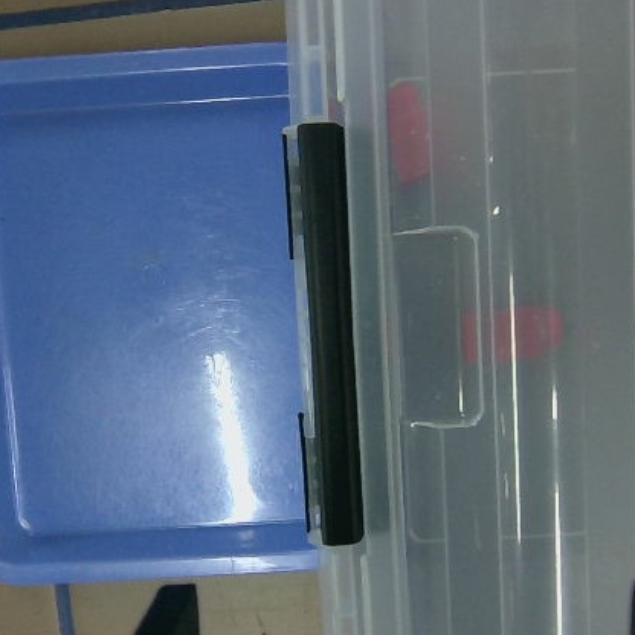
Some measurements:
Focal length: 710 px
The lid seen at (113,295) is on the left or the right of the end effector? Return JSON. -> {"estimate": "left"}
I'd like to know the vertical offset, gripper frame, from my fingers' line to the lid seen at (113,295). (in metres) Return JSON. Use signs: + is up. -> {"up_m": 0.05}
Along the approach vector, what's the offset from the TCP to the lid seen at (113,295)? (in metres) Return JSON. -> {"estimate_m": 0.31}
